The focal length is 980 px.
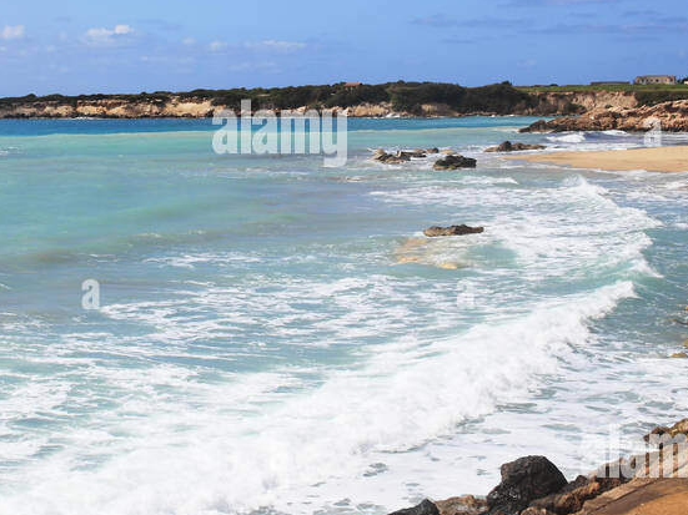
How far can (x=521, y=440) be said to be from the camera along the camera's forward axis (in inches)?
534

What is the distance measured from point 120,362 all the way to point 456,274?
36.4 ft

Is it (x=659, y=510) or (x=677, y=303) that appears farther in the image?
(x=677, y=303)

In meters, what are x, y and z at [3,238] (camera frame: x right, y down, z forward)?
(-10.83, -0.59, 30.57)

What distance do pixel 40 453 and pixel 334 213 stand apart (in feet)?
89.4

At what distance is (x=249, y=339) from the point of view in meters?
18.6

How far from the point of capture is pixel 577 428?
45.9ft

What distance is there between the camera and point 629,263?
26.9 m

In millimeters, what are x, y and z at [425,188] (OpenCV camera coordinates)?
(4058, -3524, 50100)

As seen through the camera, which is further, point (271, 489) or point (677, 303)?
point (677, 303)

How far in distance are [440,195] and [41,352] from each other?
3145 cm

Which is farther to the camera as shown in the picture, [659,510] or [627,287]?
[627,287]

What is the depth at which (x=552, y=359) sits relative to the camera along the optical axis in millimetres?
17496

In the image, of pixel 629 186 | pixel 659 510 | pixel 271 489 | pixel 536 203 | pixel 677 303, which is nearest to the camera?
pixel 659 510

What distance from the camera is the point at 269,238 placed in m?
32.2

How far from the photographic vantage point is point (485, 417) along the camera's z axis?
14.6 m

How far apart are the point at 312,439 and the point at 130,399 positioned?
328cm

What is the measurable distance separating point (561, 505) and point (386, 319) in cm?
1054

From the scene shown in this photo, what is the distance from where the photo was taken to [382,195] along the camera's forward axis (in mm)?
46751

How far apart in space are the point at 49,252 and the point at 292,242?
24.9ft

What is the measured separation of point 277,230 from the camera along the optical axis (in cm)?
3434

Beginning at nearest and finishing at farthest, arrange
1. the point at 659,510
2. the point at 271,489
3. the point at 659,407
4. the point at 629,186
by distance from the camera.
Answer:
1. the point at 659,510
2. the point at 271,489
3. the point at 659,407
4. the point at 629,186

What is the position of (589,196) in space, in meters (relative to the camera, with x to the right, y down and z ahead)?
(11.13, -2.84, 45.47)
